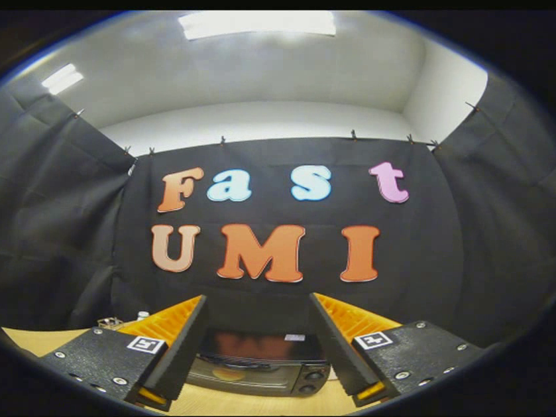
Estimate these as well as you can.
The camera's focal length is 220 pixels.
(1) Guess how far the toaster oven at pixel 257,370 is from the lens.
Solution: 0.413 metres
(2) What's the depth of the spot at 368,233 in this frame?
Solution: 0.973 metres
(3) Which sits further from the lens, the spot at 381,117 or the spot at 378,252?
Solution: The spot at 381,117
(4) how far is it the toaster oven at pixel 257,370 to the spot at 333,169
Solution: 1.078 metres
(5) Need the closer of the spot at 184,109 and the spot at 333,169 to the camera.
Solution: The spot at 333,169
